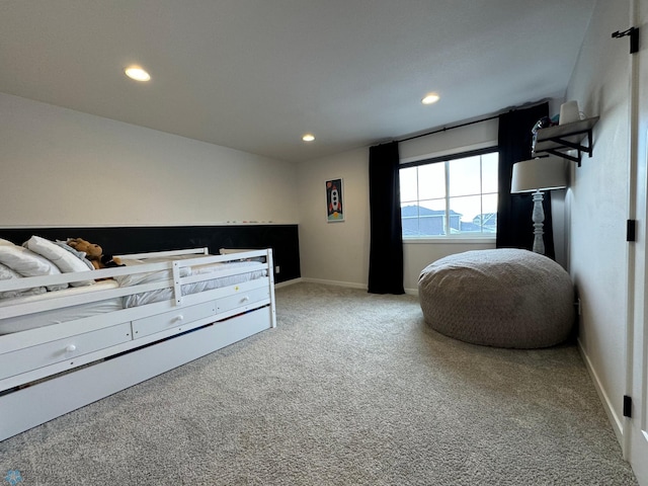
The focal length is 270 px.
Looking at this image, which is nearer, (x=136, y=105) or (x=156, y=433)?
(x=156, y=433)

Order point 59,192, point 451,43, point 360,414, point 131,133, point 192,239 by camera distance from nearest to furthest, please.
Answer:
point 360,414 → point 451,43 → point 59,192 → point 131,133 → point 192,239

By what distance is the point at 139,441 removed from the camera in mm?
1271

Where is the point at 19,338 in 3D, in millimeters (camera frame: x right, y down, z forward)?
(-1554, 489, 1358)

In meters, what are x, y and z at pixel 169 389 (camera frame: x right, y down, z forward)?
(-0.98, 0.93, 1.69)

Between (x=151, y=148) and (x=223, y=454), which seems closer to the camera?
(x=223, y=454)

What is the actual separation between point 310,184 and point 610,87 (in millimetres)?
3737

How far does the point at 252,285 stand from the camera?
2506mm

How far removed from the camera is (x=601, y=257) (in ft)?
4.76

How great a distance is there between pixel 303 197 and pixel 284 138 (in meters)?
1.43

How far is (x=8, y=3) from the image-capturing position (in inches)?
52.7

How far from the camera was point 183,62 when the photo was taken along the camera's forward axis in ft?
6.09

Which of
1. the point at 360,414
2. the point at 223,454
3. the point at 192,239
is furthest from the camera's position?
the point at 192,239

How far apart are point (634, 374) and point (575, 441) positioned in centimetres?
39

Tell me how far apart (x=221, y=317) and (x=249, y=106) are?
6.51 feet

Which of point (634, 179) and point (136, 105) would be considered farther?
point (136, 105)

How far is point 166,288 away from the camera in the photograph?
76.3 inches

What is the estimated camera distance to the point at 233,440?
4.11 feet

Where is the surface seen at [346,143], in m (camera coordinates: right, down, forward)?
(0.33, -1.44, 3.83)

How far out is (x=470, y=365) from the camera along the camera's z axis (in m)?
1.82

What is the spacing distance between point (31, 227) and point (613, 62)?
13.5ft

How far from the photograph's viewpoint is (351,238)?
4.29 metres

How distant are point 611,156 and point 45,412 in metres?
3.19
